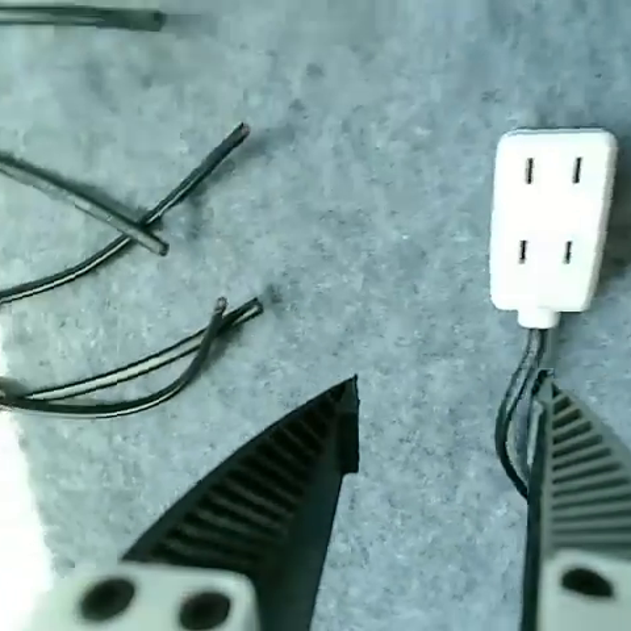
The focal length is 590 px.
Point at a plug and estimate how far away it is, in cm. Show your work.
Pixel: (555, 174)
Opposite edges: (544, 327), (557, 130)
Size in pixels = √((557 - 544)² + (327 - 130)²) = 197 px
True size ≈ 5.4 cm
Depth = focal length · true size / size in pixels = 590 · 5.4 / 197 = 16.2 cm
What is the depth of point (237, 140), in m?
0.183
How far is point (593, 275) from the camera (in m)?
0.159
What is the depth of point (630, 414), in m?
0.194
